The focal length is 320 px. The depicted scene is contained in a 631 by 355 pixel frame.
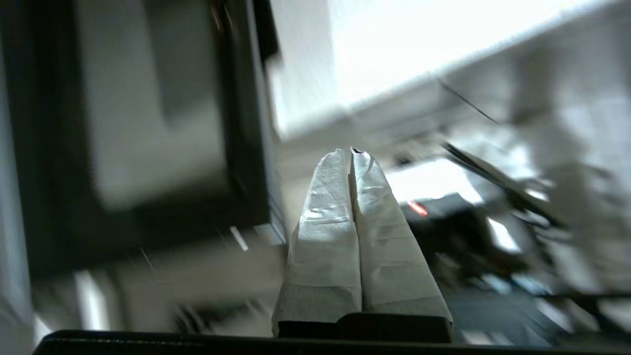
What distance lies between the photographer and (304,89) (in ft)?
1.344

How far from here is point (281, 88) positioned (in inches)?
16.99

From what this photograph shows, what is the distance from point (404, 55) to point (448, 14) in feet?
0.178

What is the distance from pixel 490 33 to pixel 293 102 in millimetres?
237

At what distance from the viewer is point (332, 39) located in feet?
1.248

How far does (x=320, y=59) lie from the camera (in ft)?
1.286

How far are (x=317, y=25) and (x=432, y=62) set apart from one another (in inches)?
6.07

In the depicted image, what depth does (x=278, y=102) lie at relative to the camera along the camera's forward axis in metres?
0.438

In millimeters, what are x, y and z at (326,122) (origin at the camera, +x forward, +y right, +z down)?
(401, 12, -72)

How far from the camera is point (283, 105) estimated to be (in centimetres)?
43.2

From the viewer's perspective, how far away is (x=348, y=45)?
1.208ft

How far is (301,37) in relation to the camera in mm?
406

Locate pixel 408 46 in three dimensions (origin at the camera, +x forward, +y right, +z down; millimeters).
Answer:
(329, 96, -139)

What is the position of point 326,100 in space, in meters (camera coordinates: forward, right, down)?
(0.392, 0.012, -0.097)

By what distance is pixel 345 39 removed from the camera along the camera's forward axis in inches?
14.57
